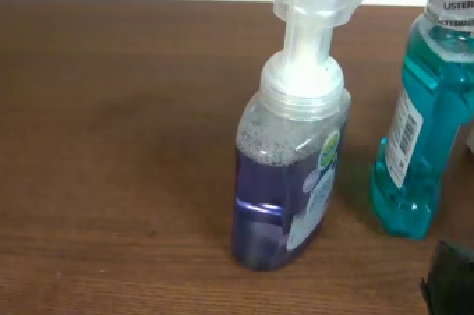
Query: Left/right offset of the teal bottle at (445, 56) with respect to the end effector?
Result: Laterally, the teal bottle lies away from the gripper tips by 4.7 inches right.
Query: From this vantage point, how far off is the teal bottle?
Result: Relative to the camera, the teal bottle sits at a depth of 9.2 inches.
